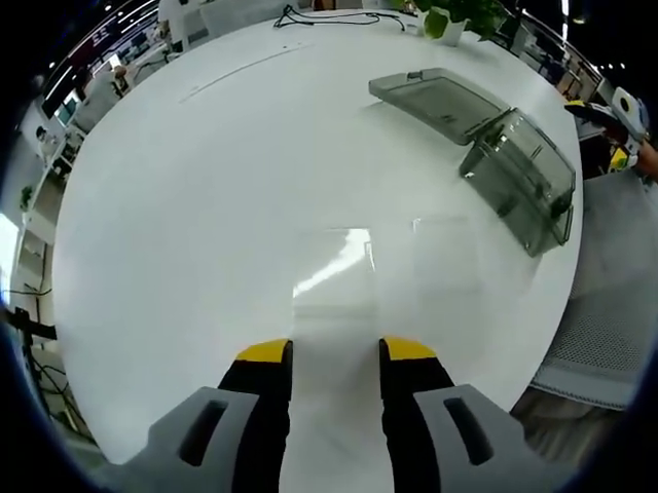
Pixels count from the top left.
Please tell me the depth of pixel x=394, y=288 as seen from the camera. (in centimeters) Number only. 13.5
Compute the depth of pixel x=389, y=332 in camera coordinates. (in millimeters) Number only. 125
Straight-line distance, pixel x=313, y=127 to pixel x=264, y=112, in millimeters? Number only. 69
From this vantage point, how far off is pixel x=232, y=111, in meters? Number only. 0.208
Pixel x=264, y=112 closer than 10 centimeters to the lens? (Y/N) N
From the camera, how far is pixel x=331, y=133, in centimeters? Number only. 18.5
